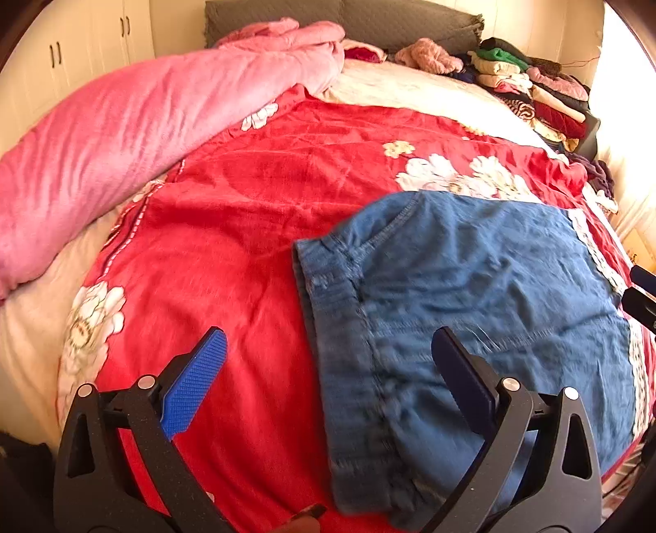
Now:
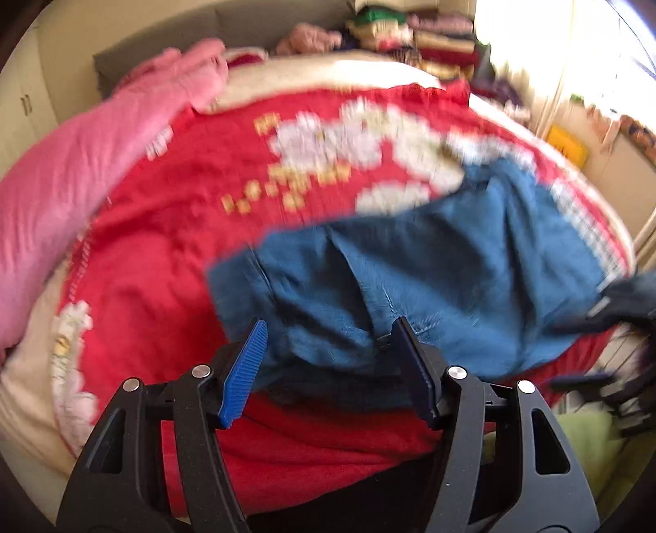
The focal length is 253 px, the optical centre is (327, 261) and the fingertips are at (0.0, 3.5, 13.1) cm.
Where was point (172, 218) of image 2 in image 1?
[260, 232]
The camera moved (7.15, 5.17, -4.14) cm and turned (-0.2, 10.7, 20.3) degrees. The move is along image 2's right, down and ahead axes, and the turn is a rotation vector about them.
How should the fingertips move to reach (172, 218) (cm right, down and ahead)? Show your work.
In image 1: (260, 232)
Lens distortion: too large to triangulate
Depth by eye ≈ 25.6 cm
Right of the camera ≈ -18.3 cm
Down from the camera ≈ -5.1 cm
From the fingertips = (right, down, depth) - fingertips = (-18.3, -5.1, 25.6) - (0.0, 3.5, 13.1) = (-18.3, -8.6, 12.5) cm
Between the fingers? no
